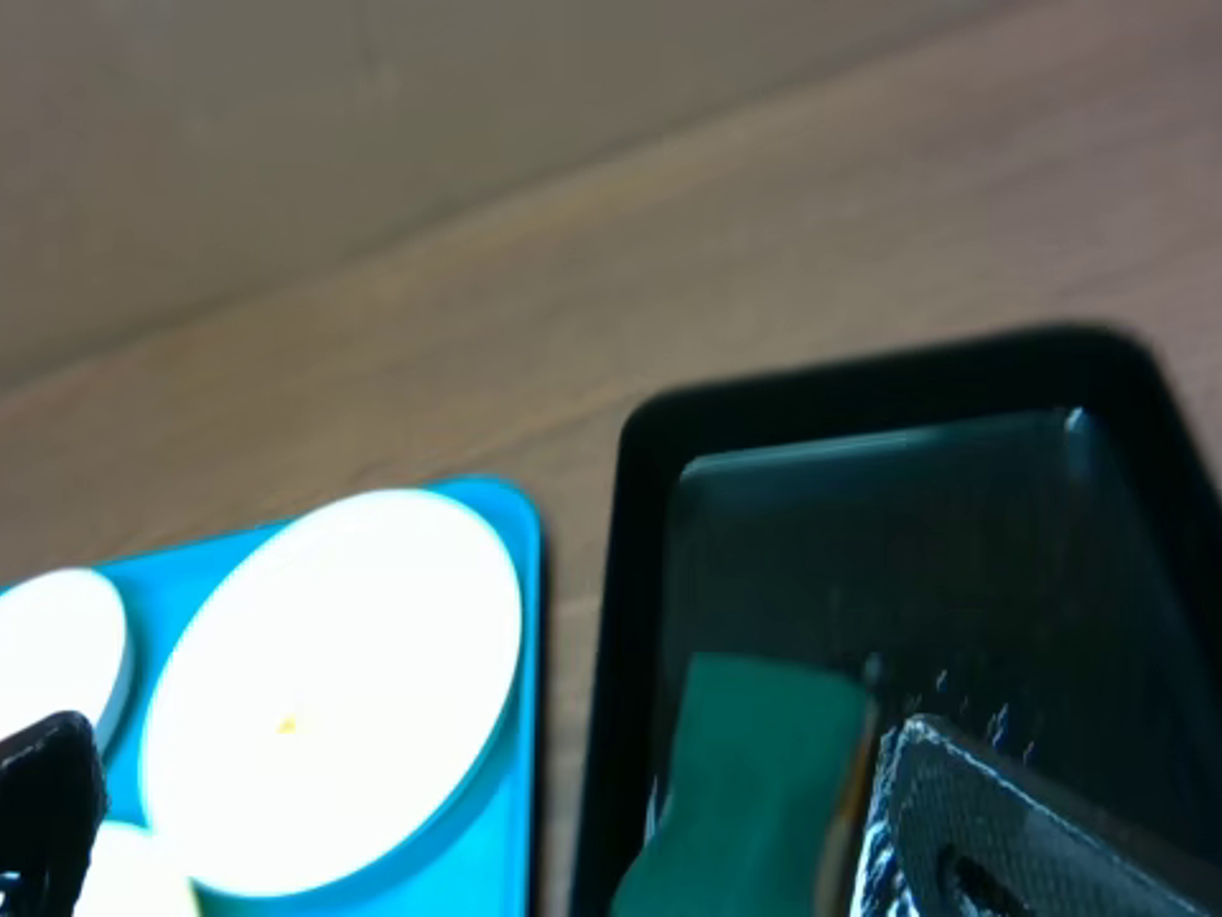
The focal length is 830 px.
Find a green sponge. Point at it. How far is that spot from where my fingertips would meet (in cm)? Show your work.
Where the fingertips would meet: pixel (489, 758), depth ≈ 9.5 cm
Green sponge: pixel (772, 734), depth ≈ 25.3 cm
Ahead = object depth - fingertip depth = 25.3 - 9.5 = 15.8 cm
Right of the fingertips ≈ 8.6 cm
Down from the fingertips ≈ 5.1 cm
Straight-line distance = √(ahead² + right² + down²) = √(15.8² + 8.6² + 5.1²) = 18.7 cm
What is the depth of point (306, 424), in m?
0.536
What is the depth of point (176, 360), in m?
0.684
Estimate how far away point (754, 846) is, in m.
0.235
